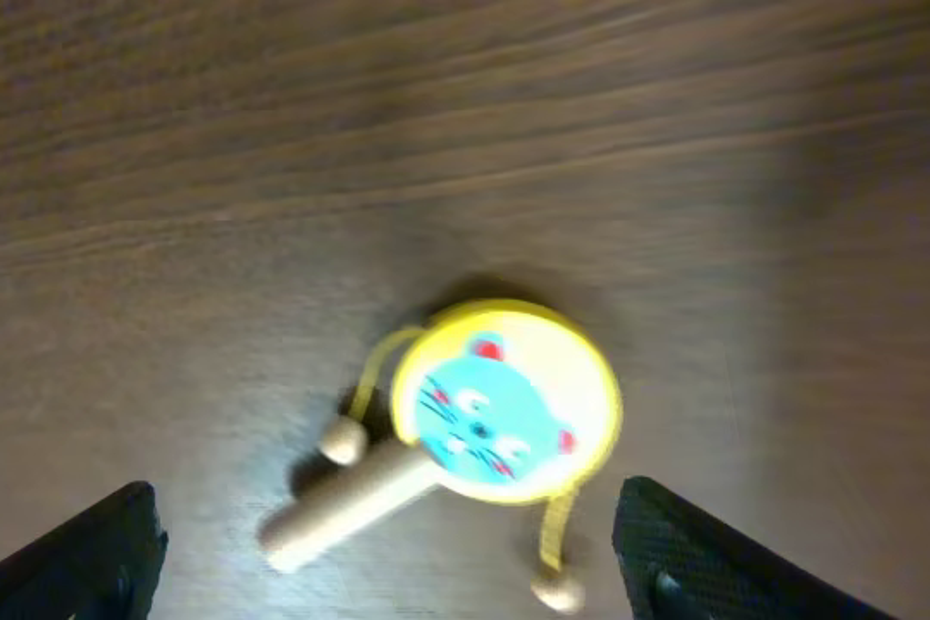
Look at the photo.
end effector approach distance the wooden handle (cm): 3.5
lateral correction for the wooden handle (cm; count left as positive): 0.4
